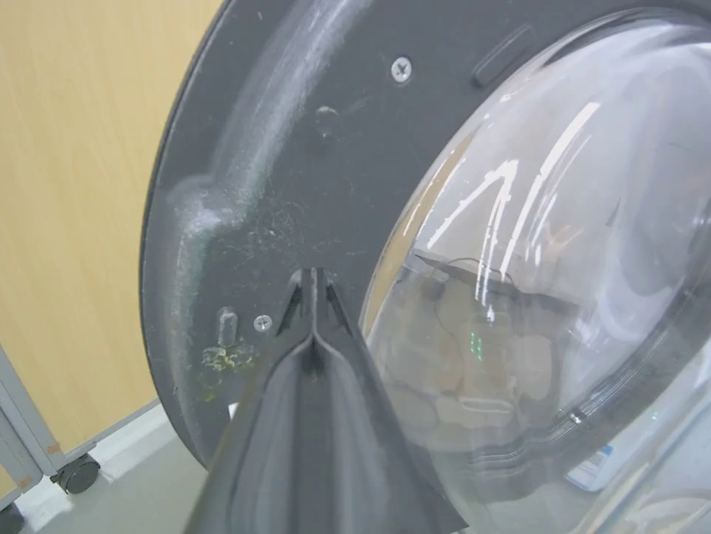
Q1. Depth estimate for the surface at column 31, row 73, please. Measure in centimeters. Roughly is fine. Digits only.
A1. 40

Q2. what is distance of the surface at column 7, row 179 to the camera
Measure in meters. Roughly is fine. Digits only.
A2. 0.42

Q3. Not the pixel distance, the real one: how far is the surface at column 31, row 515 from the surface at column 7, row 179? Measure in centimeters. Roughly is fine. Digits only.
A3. 58

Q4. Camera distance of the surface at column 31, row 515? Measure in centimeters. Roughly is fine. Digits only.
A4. 57

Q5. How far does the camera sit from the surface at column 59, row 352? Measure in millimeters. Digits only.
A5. 536

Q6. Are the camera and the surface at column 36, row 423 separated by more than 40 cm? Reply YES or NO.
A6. YES.

